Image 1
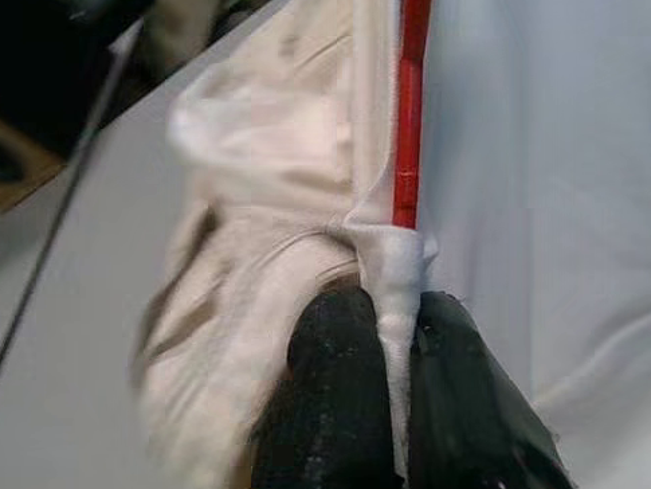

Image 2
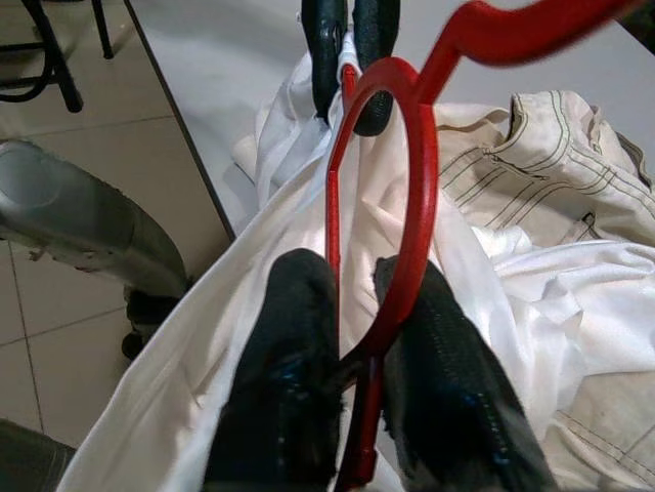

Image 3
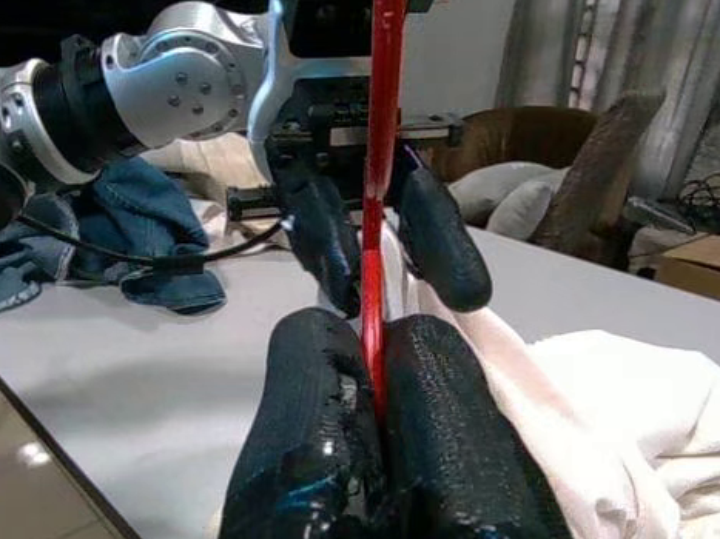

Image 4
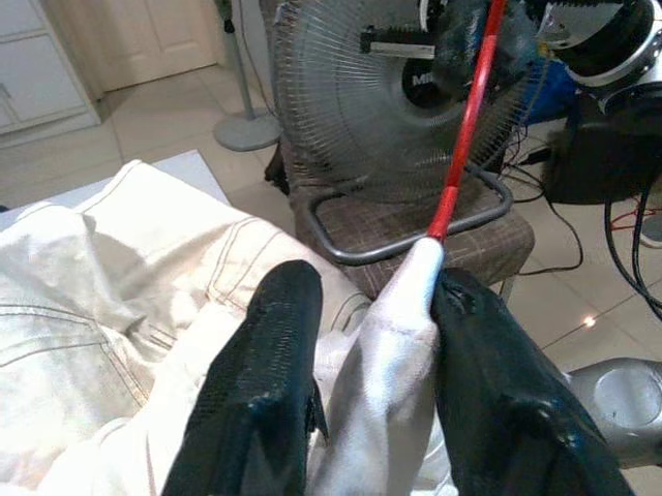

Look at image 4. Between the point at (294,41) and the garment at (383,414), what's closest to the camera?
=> the garment at (383,414)
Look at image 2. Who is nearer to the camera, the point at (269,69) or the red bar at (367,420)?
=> the red bar at (367,420)
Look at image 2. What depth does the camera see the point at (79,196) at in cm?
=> 40.5 cm
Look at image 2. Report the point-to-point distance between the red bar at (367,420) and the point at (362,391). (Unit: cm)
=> 0.5 cm
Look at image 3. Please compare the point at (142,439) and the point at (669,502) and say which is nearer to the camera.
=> the point at (669,502)
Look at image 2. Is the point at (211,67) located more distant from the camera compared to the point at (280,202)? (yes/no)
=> yes
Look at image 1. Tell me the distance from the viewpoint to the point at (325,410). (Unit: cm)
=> 6.1 cm
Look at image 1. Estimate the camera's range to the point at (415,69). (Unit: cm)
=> 9.1 cm
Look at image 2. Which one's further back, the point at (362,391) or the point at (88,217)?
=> the point at (88,217)
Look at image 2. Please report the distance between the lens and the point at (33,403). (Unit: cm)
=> 80.7 cm
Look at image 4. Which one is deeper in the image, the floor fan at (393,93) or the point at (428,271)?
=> the floor fan at (393,93)
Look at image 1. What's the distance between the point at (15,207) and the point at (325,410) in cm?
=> 97.2 cm
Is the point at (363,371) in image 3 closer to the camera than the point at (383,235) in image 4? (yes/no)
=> yes
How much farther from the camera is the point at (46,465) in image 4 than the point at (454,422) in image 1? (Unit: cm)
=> 18.7 cm
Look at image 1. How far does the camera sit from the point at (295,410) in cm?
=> 6.3 cm
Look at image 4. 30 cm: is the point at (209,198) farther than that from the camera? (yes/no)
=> yes
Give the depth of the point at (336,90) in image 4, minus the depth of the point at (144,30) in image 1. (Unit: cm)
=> -33.7 cm
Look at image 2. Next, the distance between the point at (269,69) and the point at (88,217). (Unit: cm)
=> 23.2 cm
